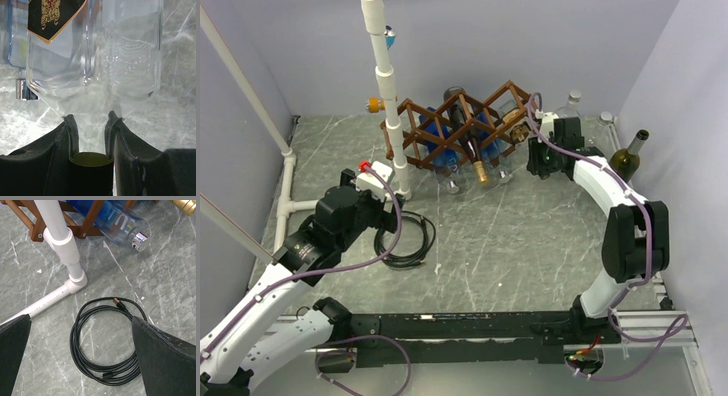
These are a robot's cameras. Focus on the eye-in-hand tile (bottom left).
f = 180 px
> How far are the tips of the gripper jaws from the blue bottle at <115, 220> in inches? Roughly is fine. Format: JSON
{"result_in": 10}
